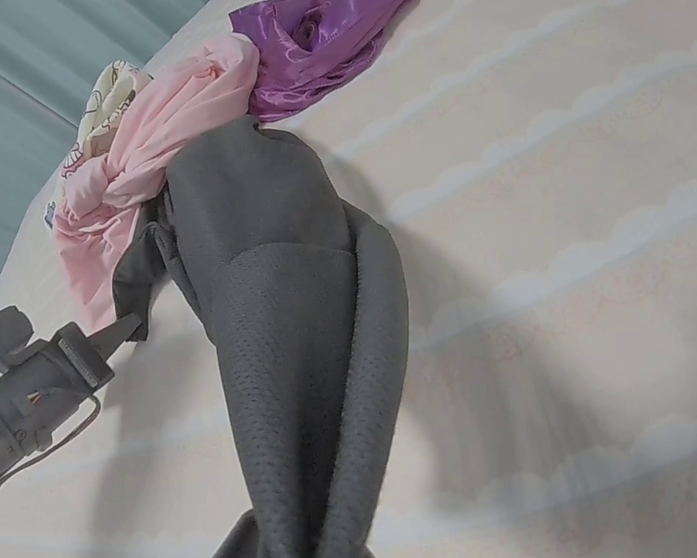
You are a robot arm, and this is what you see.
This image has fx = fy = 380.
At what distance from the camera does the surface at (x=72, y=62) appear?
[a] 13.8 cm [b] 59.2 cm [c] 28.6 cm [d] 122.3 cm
d
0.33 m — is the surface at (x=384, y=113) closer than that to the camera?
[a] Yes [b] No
a
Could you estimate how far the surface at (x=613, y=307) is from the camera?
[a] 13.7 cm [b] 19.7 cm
a
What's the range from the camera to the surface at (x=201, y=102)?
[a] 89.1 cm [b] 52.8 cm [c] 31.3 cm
c
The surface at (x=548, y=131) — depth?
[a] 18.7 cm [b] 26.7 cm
a
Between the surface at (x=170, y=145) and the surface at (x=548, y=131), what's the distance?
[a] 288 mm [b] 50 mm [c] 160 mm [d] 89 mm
a
